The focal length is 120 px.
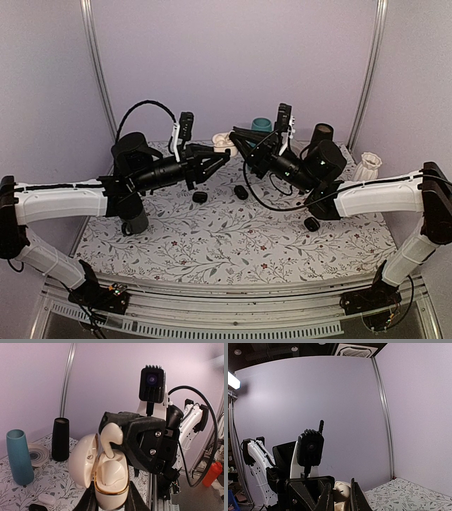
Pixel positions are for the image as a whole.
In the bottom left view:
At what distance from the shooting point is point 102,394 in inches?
28.72

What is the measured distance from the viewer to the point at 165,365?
57.3 cm

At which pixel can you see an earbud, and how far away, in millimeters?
(112, 437), 85 millimeters

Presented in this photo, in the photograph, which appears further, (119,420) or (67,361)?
(67,361)

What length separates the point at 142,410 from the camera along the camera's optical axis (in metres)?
0.18

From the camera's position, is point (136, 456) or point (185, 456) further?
point (185, 456)

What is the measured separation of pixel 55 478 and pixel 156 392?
50.6cm

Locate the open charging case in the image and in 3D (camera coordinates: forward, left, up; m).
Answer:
(109, 483), at (0.063, 0.001, -0.033)

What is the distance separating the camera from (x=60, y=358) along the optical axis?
0.64 m

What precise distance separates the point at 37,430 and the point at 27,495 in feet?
1.44

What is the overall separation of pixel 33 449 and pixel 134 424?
0.66 m

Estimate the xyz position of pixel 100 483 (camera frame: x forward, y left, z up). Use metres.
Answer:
(0.064, 0.006, -0.034)

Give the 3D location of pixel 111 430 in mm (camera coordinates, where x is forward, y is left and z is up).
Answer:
(85, 0, -3)

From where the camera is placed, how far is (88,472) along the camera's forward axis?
0.07 m

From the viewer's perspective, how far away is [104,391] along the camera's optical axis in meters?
0.72

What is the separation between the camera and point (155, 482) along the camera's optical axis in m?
0.56

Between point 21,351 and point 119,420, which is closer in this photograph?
point 119,420

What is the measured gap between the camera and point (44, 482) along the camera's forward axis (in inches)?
15.97

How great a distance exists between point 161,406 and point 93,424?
2.166 feet
